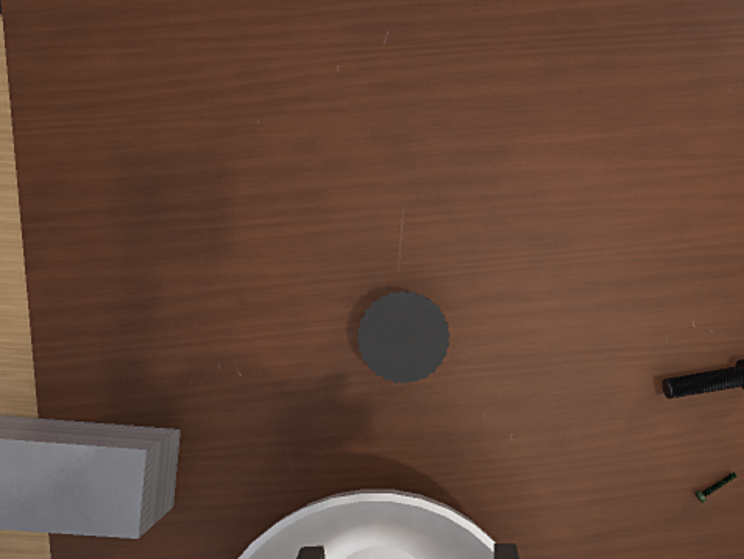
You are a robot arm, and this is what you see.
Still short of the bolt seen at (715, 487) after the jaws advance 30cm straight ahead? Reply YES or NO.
NO.
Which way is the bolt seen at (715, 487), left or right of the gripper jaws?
Right.
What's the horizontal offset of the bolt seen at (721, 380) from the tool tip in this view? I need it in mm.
Right 138mm.
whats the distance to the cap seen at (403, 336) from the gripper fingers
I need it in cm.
About 13.9cm.
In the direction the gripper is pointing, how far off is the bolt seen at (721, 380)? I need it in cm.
About 14.7cm.
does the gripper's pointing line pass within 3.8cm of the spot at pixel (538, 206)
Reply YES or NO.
NO.
